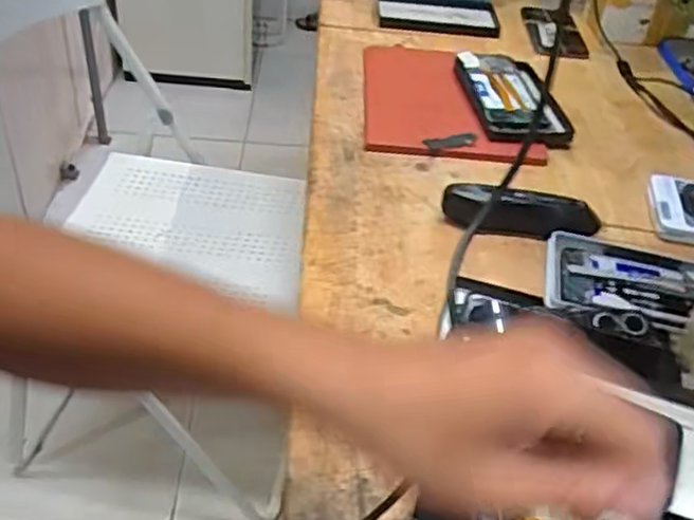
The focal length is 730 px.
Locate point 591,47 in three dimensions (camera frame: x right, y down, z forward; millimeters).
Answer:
(347, -302, 1029)

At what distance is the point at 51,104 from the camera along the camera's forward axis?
1.773 metres

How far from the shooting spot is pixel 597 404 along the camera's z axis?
27.0 cm

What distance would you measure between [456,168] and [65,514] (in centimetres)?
83.4

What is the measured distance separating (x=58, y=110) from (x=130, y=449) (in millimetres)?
948

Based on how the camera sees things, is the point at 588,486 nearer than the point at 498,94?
Yes

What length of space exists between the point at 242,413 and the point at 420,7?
2.358 feet

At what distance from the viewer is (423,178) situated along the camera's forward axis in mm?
730

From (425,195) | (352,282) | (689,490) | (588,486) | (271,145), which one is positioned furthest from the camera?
(271,145)

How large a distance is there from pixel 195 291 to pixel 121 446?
3.156 feet

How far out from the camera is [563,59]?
97.7 centimetres

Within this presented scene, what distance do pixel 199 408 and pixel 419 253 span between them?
0.743 metres

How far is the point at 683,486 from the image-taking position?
0.463m

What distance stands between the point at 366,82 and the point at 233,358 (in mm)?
598

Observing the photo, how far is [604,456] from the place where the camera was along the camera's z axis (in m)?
0.273

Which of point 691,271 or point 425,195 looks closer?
point 691,271

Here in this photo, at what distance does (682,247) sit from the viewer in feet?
2.161

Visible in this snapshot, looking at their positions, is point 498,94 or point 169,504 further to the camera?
point 169,504

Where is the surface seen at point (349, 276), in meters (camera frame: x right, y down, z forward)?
(0.002, 0.014, 0.609)

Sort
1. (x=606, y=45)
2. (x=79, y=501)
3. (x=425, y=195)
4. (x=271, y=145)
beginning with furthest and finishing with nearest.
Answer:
(x=271, y=145)
(x=79, y=501)
(x=606, y=45)
(x=425, y=195)

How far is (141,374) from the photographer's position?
35.6 cm

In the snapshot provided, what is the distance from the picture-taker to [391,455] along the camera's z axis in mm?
283

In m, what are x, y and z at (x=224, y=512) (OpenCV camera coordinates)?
(-0.196, 0.404, 1.164)
